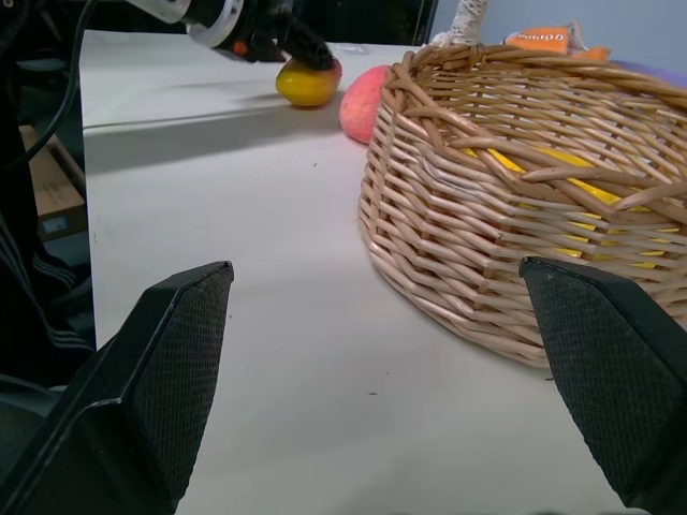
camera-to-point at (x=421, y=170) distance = 19.0 centimeters
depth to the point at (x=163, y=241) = 24.1 centimeters
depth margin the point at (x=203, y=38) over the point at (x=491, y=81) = 4.7 centimeters
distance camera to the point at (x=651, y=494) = 6.3 centimeters
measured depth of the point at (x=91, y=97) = 40.0 centimeters
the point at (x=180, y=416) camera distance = 6.9 centimeters
